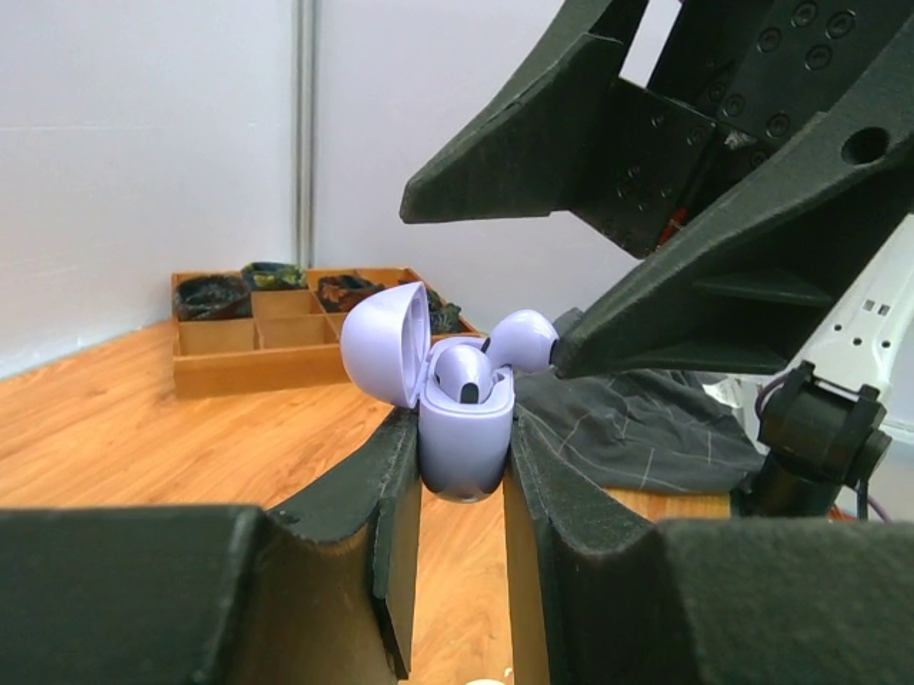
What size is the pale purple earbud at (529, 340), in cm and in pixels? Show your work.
True size ≈ 1.5 cm
Endpoints: (490, 335), (552, 344)
Size in pixels = √((552 - 490)² + (344 - 335)²) = 63 px
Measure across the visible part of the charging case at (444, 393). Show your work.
True size ≈ 4.8 cm
Endpoints: (374, 294), (502, 475)
Size in pixels = √((502 - 374)² + (475 - 294)²) = 222 px
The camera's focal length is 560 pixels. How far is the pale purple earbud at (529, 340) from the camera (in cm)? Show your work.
Depth = focal length · true size / size in pixels = 560 · 1.5 / 63 = 13.3 cm
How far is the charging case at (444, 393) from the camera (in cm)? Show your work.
Depth = focal length · true size / size in pixels = 560 · 4.8 / 222 = 12.1 cm
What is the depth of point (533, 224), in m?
0.82
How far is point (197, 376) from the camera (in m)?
0.57
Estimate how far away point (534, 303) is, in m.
0.86
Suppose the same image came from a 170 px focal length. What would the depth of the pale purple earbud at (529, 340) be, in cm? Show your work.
Depth = focal length · true size / size in pixels = 170 · 1.5 / 63 = 4.0 cm
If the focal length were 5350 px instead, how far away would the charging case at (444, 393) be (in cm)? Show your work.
Depth = focal length · true size / size in pixels = 5350 · 4.8 / 222 = 115.7 cm
